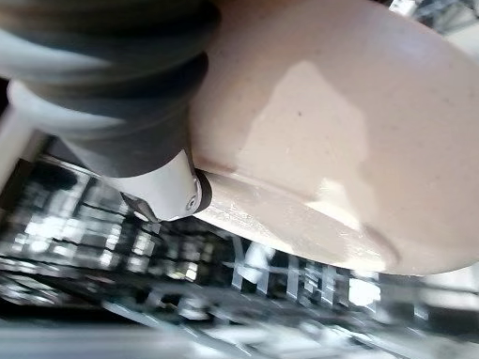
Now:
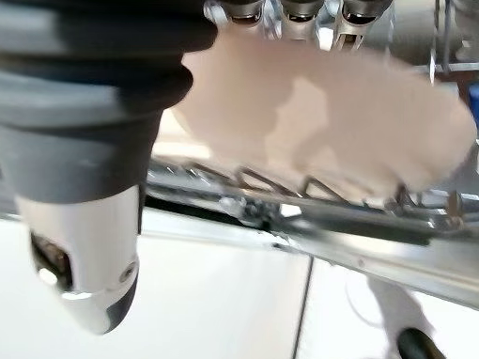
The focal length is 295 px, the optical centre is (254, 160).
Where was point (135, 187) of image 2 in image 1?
on the gripper
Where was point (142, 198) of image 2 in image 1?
on the gripper
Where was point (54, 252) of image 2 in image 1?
on the gripper
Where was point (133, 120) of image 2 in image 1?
on the gripper
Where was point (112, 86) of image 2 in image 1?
on the gripper
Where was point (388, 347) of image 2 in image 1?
out of view
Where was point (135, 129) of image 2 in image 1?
on the gripper
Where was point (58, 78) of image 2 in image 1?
on the gripper
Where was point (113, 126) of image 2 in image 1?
on the gripper
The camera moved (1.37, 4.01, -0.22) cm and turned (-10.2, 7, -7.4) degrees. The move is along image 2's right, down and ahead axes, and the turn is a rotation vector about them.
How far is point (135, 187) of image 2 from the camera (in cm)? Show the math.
Same point in image 1: it moves with the camera, so can't triangulate
Depth by eye ~ 7.7 cm
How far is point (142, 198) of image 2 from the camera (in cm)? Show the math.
Same point in image 1: it moves with the camera, so can't triangulate
Depth by eye ~ 8.2 cm
